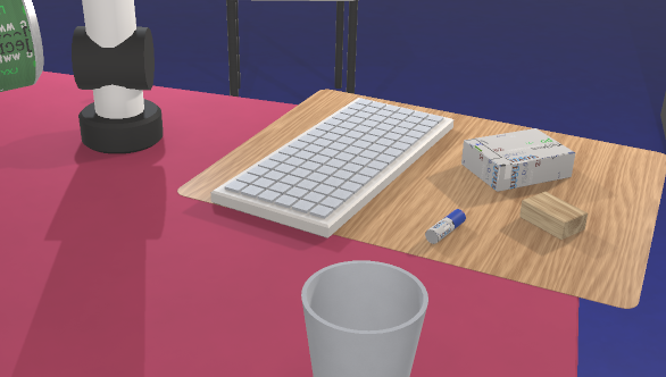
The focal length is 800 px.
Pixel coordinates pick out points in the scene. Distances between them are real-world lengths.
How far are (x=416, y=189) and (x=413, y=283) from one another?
319 mm

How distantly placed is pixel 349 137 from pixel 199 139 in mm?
172

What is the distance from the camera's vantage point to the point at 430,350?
23.23 inches

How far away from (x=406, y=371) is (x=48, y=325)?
0.925 ft

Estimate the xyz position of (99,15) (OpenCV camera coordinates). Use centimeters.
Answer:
(-23.5, -17.4, 82.1)

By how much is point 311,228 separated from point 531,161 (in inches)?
9.73

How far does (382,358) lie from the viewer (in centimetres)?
47.0

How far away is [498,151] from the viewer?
2.738 ft

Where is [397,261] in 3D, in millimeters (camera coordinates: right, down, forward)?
(56, 64, 697)

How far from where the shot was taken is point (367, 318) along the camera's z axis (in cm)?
53.7

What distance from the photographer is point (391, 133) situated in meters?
0.902

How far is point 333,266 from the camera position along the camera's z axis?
519mm

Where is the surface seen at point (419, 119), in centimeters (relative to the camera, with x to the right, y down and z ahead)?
(10.2, -8.1, 94.0)

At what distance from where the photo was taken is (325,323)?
466mm

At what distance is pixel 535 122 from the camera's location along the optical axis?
2.799m

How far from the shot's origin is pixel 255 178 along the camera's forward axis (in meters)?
0.794
